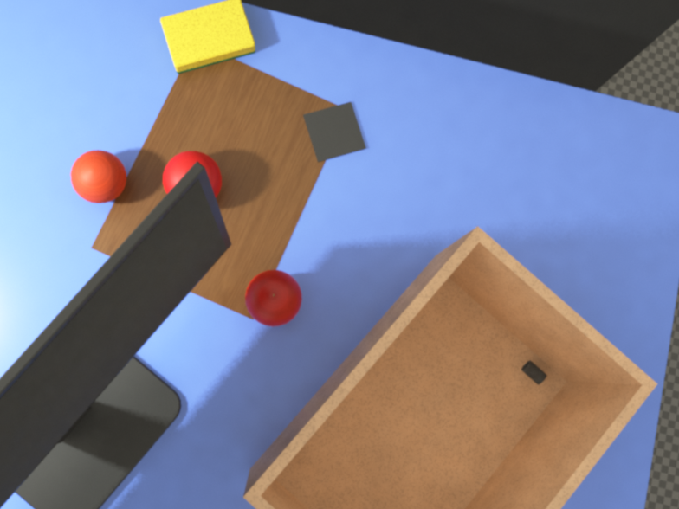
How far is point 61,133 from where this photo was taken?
1.038 meters

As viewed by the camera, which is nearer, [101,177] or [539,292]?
[539,292]

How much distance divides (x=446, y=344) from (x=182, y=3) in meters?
0.604

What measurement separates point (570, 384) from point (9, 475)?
0.692m

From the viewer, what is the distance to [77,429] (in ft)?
3.195

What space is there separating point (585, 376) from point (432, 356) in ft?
0.648

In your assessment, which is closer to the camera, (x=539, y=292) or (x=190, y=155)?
(x=539, y=292)

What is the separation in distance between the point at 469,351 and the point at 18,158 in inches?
26.12

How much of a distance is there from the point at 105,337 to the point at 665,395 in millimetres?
1542

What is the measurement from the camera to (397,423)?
1016mm

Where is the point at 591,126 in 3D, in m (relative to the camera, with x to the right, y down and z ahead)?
(0.365, -0.185, 1.105)

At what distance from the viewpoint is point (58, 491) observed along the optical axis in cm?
96.1

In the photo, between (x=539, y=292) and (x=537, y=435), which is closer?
(x=539, y=292)

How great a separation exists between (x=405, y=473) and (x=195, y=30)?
662mm

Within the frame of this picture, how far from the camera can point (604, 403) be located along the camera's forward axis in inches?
34.60

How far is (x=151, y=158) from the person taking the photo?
1.043 meters

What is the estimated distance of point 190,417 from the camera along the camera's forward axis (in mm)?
998

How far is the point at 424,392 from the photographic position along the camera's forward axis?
1025 mm

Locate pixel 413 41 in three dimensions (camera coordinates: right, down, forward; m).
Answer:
(0.158, -0.453, 1.624)

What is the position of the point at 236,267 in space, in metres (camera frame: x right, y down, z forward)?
(-0.140, 0.017, 1.031)

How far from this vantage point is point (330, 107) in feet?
3.518
